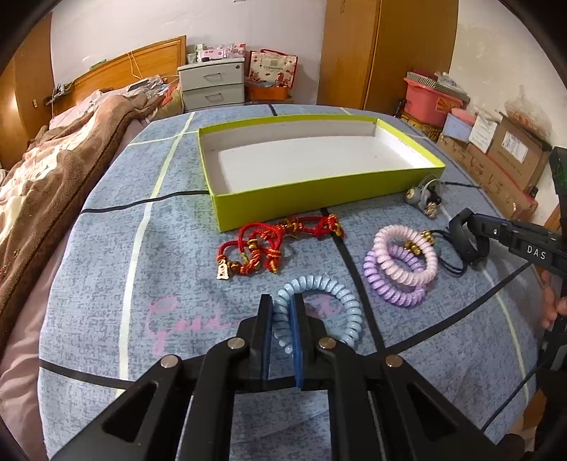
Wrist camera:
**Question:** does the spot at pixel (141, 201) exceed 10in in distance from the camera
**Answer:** No.

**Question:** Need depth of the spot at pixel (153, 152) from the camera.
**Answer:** Maybe 24.7cm.

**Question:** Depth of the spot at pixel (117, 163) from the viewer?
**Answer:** Looks like 23.3cm.

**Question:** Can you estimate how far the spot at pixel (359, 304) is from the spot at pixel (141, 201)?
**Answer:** The distance is about 20.8cm.

